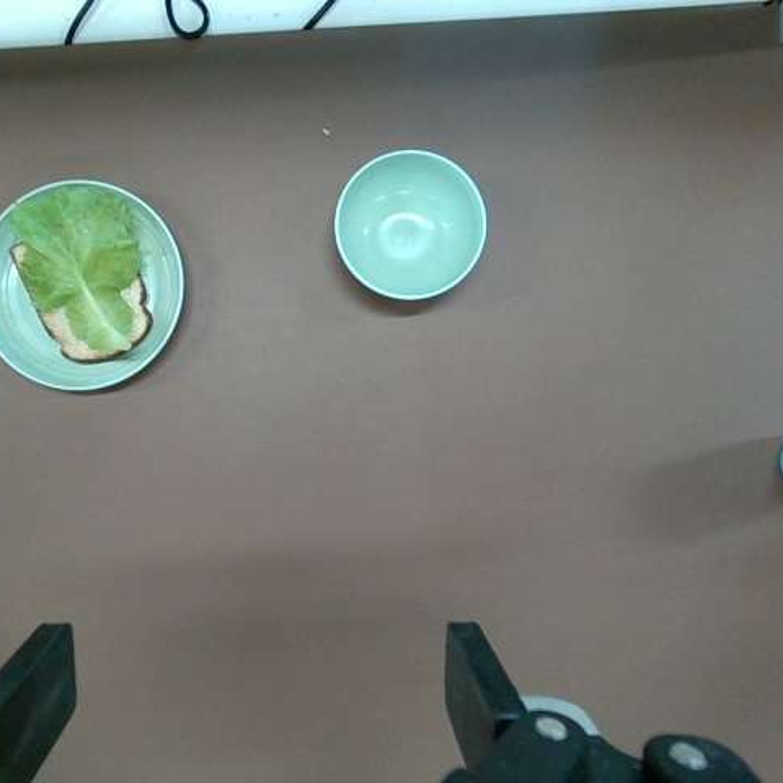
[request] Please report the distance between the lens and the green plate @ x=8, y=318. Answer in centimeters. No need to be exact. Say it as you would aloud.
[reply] sixty centimetres
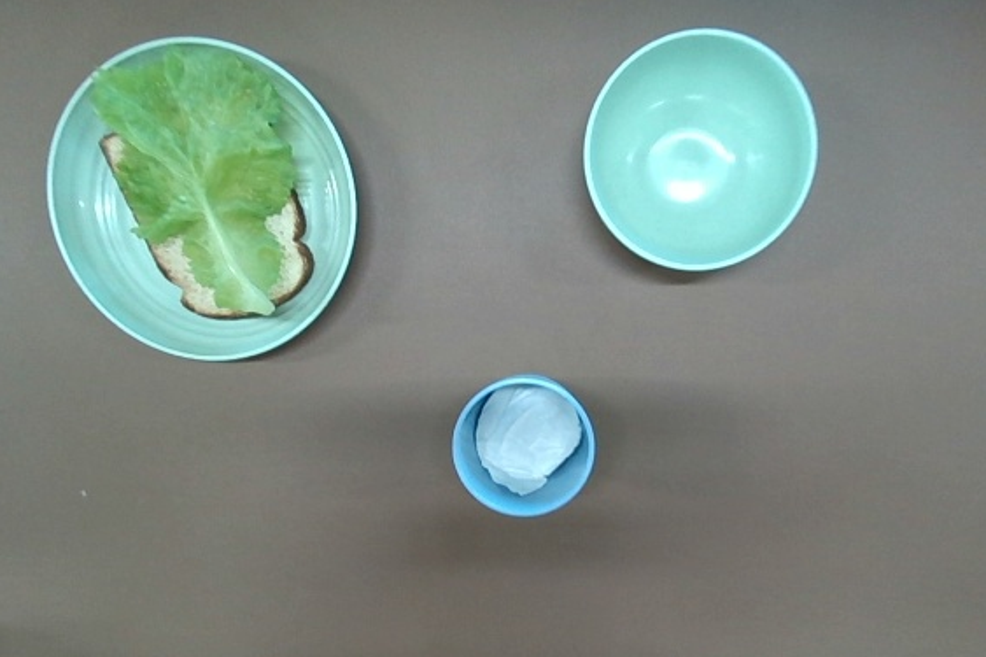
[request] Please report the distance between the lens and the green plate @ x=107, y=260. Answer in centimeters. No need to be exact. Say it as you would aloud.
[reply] forty-five centimetres
